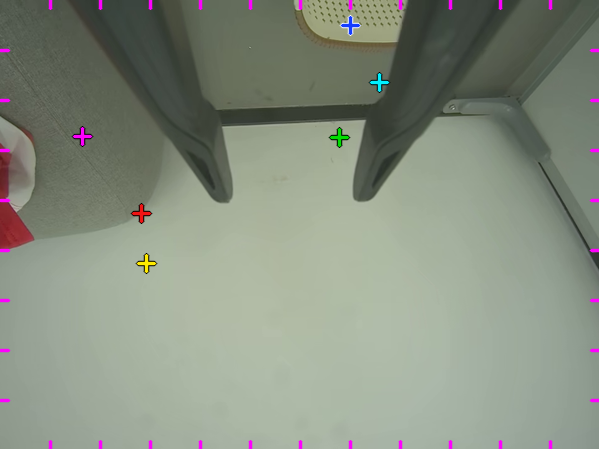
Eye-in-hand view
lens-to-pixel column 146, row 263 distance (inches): 21
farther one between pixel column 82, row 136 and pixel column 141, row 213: pixel column 141, row 213
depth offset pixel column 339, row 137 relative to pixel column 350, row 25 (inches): 10
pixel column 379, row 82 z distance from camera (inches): 29
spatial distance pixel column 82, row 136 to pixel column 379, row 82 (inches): 26
